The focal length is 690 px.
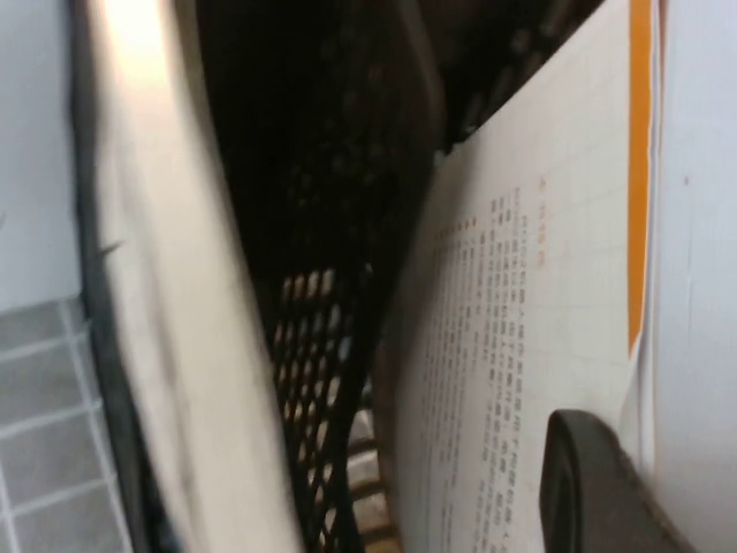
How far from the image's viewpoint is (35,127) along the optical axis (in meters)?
0.284

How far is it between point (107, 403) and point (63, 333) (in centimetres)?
5.7

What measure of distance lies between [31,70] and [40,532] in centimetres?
24.6

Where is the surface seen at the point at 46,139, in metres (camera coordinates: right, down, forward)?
(-0.133, -0.061, 0.295)

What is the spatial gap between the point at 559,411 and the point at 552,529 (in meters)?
0.017

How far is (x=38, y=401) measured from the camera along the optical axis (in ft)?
1.324

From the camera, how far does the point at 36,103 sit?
0.273 meters

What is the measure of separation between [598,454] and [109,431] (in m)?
0.365

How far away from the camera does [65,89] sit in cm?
27.3

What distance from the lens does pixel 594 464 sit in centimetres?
9.0

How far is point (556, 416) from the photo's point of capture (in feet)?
0.354

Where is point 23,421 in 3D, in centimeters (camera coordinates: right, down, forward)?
(-19.2, 7.6, 39.6)

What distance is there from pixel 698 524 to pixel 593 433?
0.021m

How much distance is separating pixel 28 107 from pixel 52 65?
2.4 centimetres

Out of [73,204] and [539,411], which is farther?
[73,204]

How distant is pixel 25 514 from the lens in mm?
375

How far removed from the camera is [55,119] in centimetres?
28.6

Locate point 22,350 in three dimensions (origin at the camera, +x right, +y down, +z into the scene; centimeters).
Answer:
(-20.1, 3.8, 41.3)

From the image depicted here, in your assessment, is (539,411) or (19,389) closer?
(539,411)

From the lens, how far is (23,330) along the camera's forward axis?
0.418 metres
